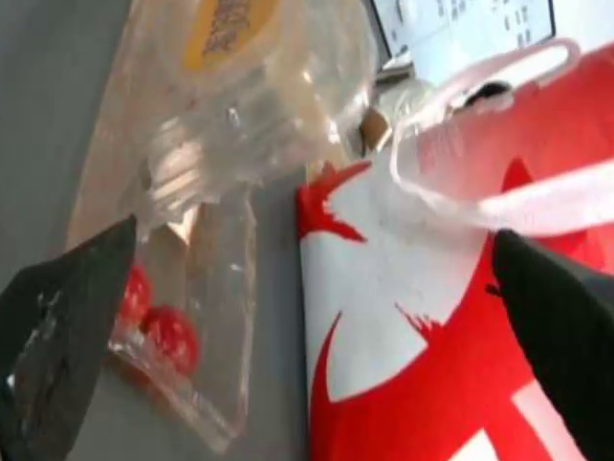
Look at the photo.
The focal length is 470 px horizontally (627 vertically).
Find the depth of pixel [106, 180]. (in centimetres)
Pixel [106, 180] has a depth from the camera of 19.5 cm.
Find the depth of pixel [525, 284]. (in centimetres)
Pixel [525, 284] has a depth from the camera of 11.2 cm.
Find the depth of pixel [389, 21]. (in centimetres)
Pixel [389, 21] has a depth from the camera of 304.7 cm.
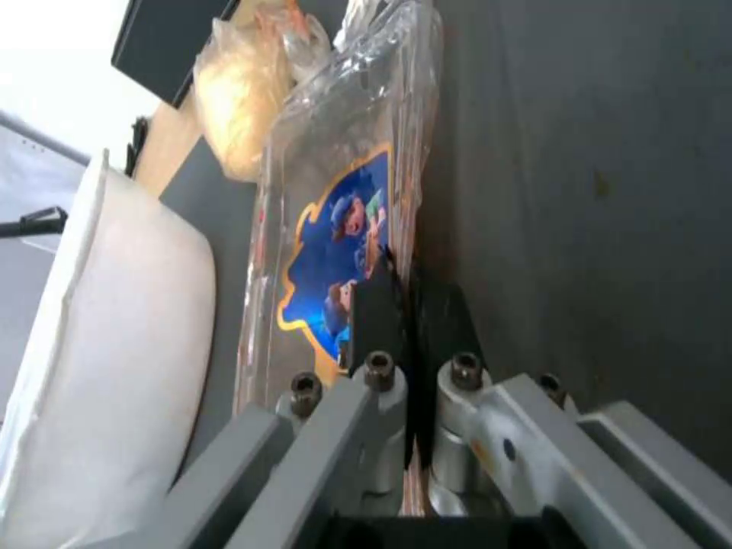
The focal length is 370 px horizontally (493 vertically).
Find the depth of pixel [132, 242]. (in centimetres)
Pixel [132, 242] has a depth from the camera of 23.5 cm.
Find the depth of pixel [433, 241]. (in centimetres)
Pixel [433, 241] has a depth from the camera of 14.3 cm.
Find the depth of pixel [647, 213]. (in centimetres)
Pixel [647, 213] has a depth from the camera of 9.6 cm.
